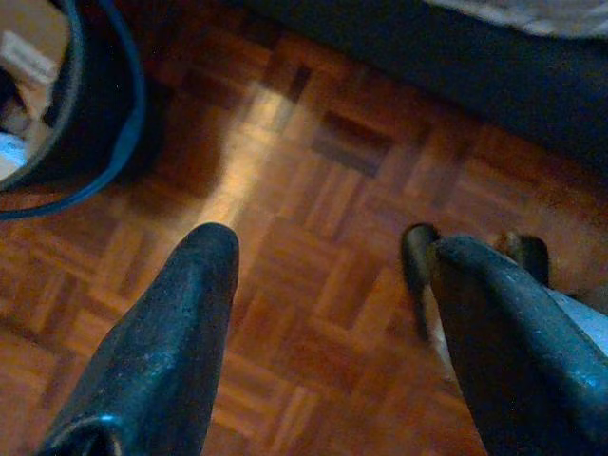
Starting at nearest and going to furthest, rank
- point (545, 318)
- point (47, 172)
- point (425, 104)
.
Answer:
point (545, 318)
point (47, 172)
point (425, 104)

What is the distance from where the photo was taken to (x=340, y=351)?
65.1 cm

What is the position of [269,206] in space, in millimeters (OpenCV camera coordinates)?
(-60, -35, 650)

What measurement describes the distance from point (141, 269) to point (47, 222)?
186 mm

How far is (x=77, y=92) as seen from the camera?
0.372 m

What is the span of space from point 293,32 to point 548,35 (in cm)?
39.6

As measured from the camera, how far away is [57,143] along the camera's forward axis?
1.230 ft

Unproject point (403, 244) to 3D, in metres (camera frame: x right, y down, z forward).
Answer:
(0.163, 0.029, 0.634)

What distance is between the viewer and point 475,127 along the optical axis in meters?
0.636

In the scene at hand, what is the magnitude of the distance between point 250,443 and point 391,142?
57.2 centimetres

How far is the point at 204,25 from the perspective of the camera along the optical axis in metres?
0.650

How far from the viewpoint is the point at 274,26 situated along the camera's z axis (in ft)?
2.102

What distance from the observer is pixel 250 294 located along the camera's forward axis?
25.75 inches

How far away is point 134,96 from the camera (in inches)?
19.20

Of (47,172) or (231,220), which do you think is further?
(231,220)

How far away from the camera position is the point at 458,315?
8.6 cm

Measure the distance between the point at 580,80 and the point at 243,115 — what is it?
1.546 ft

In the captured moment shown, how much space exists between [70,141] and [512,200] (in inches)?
25.17

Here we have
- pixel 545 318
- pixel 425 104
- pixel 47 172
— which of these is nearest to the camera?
pixel 545 318

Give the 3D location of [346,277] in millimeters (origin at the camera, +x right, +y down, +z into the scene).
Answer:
(70, 86, 648)

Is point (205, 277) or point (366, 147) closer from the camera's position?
point (205, 277)

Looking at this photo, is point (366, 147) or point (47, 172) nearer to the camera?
point (47, 172)

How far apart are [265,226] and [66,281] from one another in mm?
367
